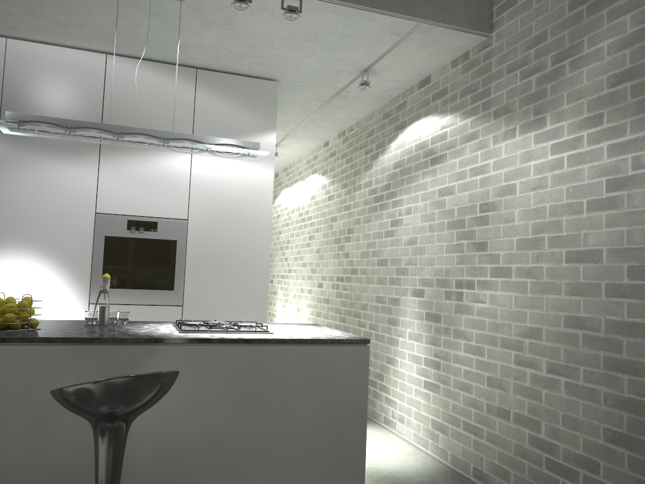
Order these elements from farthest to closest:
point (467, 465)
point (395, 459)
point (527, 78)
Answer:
point (395, 459) → point (467, 465) → point (527, 78)

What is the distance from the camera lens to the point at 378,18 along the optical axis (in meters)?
3.65

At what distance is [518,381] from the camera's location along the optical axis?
3.33 m

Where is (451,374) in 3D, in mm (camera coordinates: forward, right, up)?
(4016, 926, -953)

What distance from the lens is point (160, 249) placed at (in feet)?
14.6

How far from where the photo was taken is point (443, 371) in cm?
412

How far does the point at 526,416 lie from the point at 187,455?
193cm

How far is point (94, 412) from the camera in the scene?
1960mm

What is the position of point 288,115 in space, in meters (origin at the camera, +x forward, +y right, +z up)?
(5.91, -0.36, 1.34)

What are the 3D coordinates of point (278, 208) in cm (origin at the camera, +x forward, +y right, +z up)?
(899, -70, 54)

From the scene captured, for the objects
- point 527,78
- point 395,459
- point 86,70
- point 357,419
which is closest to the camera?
point 357,419

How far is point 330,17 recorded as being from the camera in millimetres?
3674

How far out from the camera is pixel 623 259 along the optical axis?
106 inches

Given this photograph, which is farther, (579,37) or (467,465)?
(467,465)

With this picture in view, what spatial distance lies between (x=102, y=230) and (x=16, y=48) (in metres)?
1.50

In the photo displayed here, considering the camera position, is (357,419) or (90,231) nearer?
(357,419)

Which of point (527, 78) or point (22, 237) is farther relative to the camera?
point (22, 237)

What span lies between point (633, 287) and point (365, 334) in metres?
3.11

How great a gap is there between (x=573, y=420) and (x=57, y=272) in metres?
3.63

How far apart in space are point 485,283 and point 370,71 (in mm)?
2010

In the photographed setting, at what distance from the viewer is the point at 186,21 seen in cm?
381

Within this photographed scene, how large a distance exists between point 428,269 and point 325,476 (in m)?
2.01

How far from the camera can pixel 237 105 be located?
4.73 m
